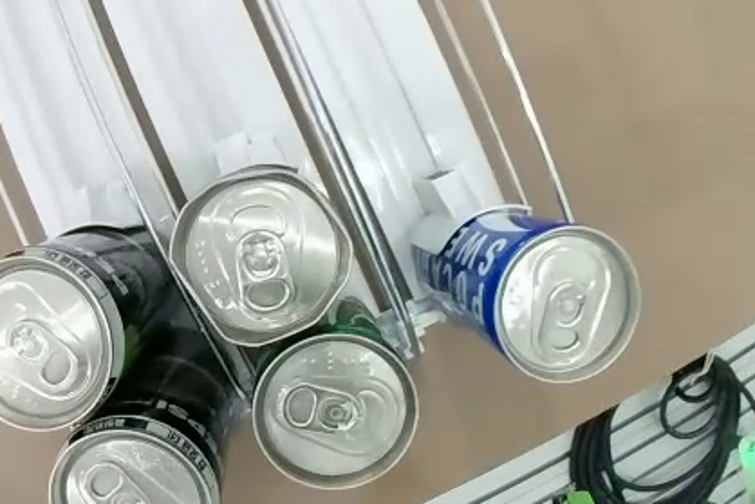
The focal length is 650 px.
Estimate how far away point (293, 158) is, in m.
0.31
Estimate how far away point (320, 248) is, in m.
0.19
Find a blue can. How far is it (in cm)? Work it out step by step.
Pixel: (548, 295)
Edges: (493, 345), (555, 220)
Apparent span = sqrt((555 - 493)**2 + (345 - 220)**2) = 140 px
True span ~ 4.4 cm
Distance = focal length * true span / apparent span = 650 * 4.4 / 140 = 20.4 cm
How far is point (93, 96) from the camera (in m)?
0.28
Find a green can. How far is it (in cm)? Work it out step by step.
Pixel: (336, 410)
Edges: (253, 410), (416, 410)
Apparent span = 416 - 253 = 163 px
True span ~ 5.0 cm
Distance = focal length * true span / apparent span = 650 * 5.0 / 163 = 19.9 cm
